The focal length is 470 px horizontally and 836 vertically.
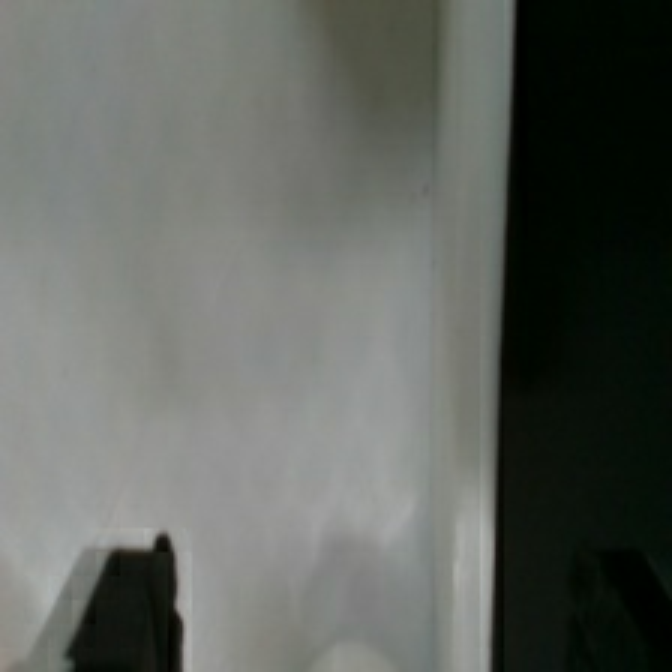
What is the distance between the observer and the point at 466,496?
0.359 ft

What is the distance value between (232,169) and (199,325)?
0.069 feet

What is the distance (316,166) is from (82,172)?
0.160 ft

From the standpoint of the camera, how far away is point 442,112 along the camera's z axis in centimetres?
9.5

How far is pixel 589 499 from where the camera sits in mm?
109

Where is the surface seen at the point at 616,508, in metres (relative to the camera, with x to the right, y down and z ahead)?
(0.064, 0.023, 0.110)

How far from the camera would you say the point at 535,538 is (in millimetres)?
111

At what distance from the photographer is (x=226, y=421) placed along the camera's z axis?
10.7cm

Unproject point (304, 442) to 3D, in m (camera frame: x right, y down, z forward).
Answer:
(-0.008, 0.014, 0.107)

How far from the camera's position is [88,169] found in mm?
99

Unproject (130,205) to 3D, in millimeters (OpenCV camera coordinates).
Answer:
(-44, -15, 100)

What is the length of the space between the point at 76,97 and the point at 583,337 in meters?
0.110

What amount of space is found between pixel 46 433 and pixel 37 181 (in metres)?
0.032

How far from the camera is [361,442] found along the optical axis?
10.7 centimetres

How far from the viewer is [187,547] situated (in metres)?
0.112

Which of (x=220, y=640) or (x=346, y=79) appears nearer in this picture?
(x=346, y=79)

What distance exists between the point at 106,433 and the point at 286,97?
0.059 meters

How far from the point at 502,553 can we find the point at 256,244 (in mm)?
70

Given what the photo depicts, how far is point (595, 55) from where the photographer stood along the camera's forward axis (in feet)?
0.304
